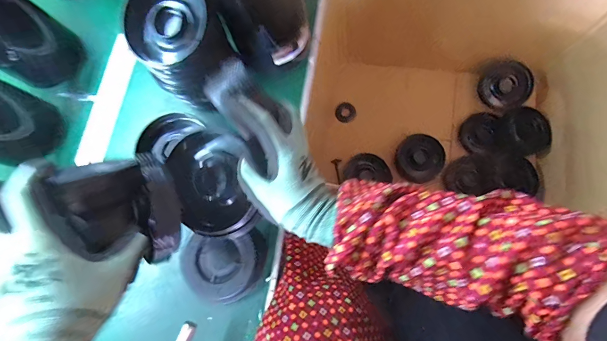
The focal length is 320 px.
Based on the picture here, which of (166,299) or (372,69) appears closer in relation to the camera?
(166,299)

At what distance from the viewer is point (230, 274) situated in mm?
473

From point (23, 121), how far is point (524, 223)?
2.397 ft

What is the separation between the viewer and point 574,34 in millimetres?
706

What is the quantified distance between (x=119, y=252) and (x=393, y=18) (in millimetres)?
810

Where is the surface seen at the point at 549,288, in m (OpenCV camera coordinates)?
(0.181, 0.086, 0.230)

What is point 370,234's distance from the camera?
11.78 inches

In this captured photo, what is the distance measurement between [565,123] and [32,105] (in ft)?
3.879

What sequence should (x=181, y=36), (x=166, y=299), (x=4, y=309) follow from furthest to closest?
(x=166, y=299), (x=181, y=36), (x=4, y=309)

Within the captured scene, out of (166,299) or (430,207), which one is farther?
(166,299)

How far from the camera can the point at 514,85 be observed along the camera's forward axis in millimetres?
824

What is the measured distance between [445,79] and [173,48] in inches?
29.03

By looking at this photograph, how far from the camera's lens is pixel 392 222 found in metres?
0.292

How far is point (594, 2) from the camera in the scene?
0.614 m

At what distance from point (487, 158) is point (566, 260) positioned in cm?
67.1

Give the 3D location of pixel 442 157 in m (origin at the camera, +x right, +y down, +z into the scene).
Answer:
(0.378, -0.037, 0.852)

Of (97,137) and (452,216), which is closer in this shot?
(452,216)

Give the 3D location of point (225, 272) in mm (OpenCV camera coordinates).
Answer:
(-112, 148, 472)

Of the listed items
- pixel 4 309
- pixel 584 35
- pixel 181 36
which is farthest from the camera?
pixel 584 35

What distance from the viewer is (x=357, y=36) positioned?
857 mm

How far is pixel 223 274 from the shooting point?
47.1cm

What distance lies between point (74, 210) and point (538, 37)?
3.279 feet

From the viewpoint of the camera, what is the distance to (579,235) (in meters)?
0.237
